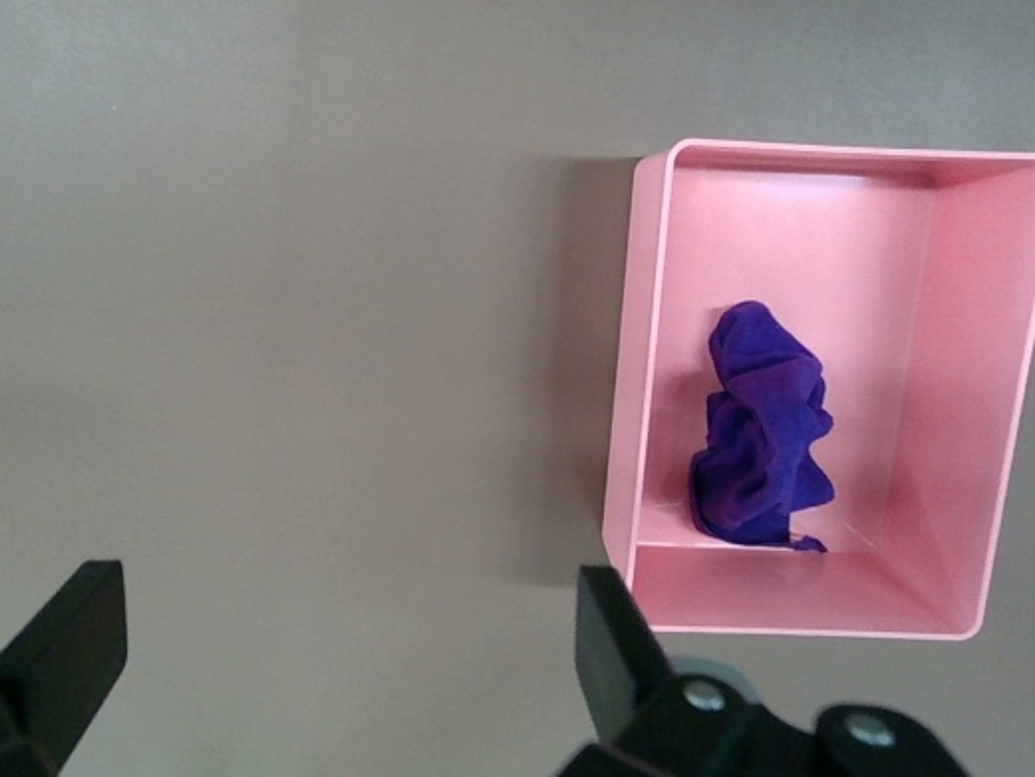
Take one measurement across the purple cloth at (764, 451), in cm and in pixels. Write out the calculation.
Physical size ≈ 17.0 cm
Opposite edges: (755, 543), (777, 323)
Apparent size = √((777 − 755)² + (543 − 323)²) = 221 px
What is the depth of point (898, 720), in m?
0.096
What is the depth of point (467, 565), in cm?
61.3
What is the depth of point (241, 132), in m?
0.551
